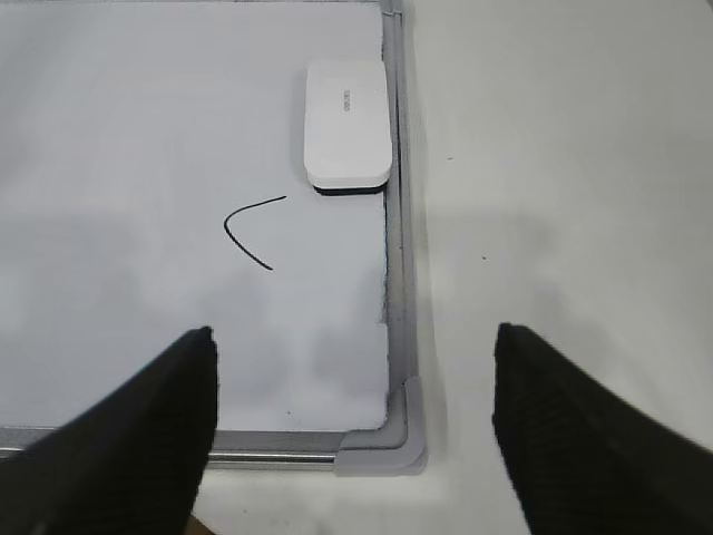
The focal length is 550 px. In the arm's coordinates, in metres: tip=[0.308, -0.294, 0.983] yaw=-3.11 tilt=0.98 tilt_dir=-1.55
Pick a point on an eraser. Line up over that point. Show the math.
Eraser: pixel (348, 123)
Going straight down, the gripper lands at: (345, 490)
Gap right in the image ≈ 0.004 m
Gap up in the image ≈ 0.239 m
Image right, in the arm's axes = (cos(yaw), sin(yaw)) = (cos(-3.11), sin(-3.11)) = (-1.000, -0.032)
Image up, in the arm's axes = (-sin(yaw), cos(yaw)) = (0.032, -1.000)
Move = gap right · image right + gap up · image up = 0.004 · (-1.000, -0.032) + 0.239 · (0.032, -1.000) = (0.004, -0.239) m
Target = tip + move = (0.308, -0.294) + (0.004, -0.239) = (0.312, -0.533) m
Length of the move = √(0.004² + (-0.239)²) = 0.239 m
Lined up already (within 0.02 m)? 0.239 ≥ 0.02, so no
